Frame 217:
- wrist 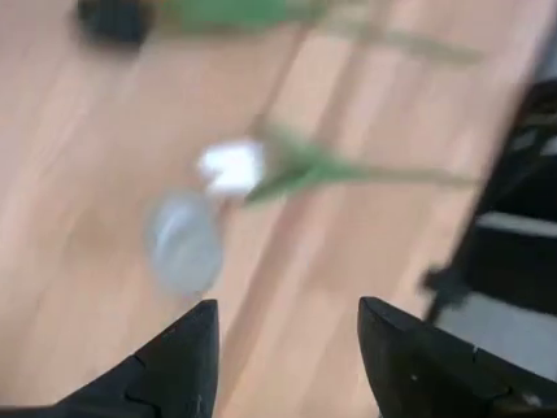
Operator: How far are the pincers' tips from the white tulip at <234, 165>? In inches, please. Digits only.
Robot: 8.9
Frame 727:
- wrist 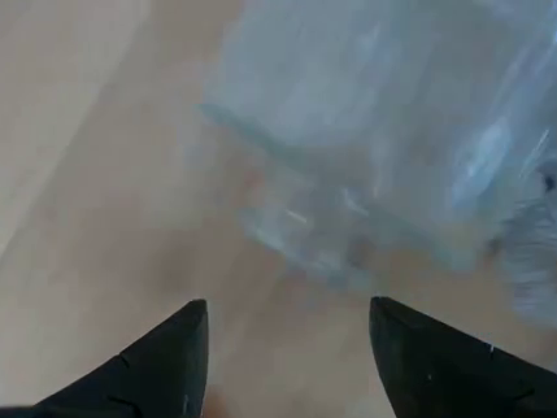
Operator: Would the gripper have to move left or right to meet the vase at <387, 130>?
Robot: right
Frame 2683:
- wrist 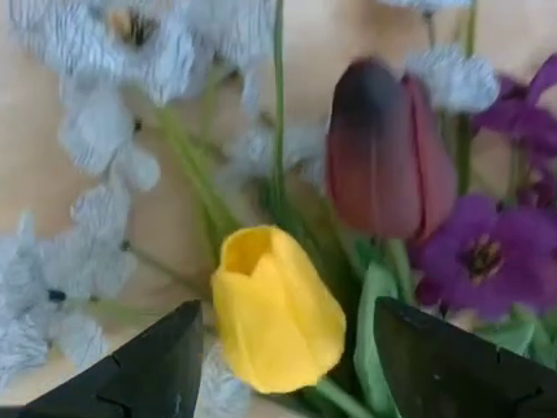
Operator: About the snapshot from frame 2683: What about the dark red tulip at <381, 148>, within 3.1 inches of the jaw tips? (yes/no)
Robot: yes
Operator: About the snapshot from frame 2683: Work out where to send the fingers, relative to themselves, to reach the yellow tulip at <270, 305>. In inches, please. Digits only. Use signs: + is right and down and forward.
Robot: [-0.2, -0.3, -0.4]
